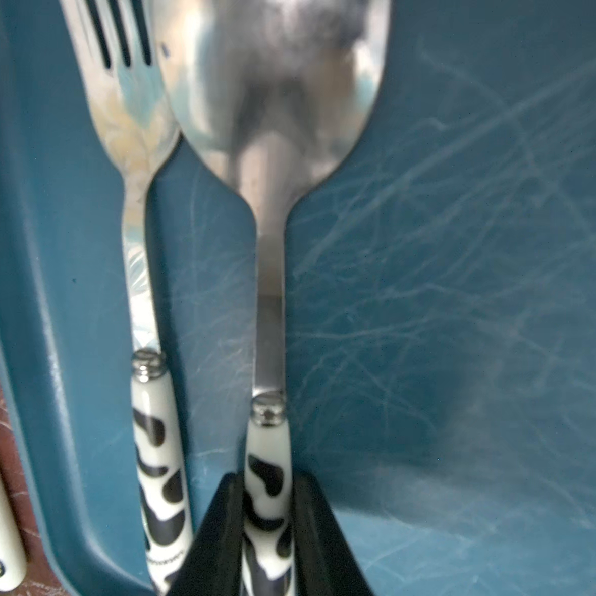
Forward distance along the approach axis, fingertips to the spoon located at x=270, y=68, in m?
0.008 meters
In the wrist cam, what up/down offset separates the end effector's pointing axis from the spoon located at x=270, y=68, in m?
up 0.095 meters
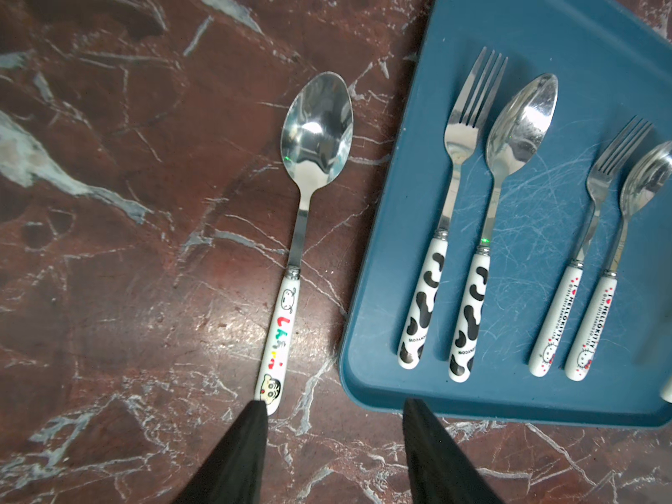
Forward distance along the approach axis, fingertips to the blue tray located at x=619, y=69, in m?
0.163 meters
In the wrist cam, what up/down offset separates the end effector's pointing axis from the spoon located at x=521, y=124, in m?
up 0.075 meters
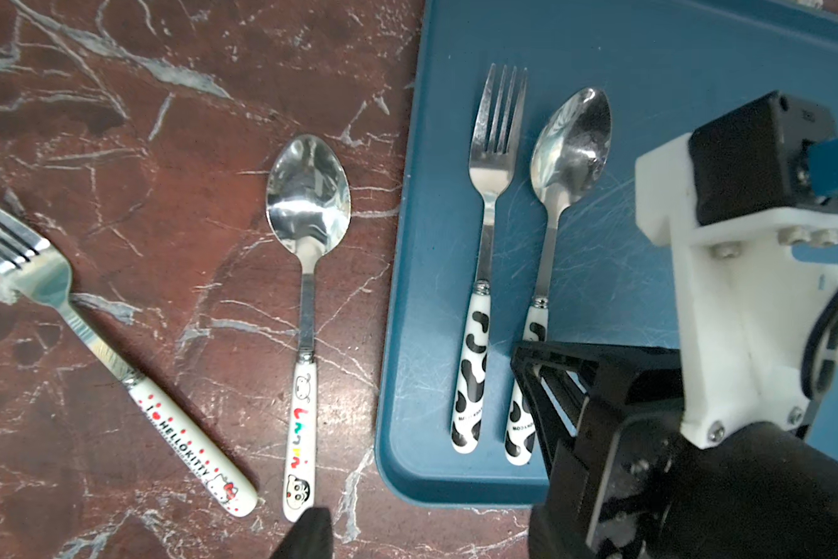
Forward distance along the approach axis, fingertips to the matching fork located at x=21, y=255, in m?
0.105 meters
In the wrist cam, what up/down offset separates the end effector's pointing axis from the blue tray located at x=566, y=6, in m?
up 0.107 meters
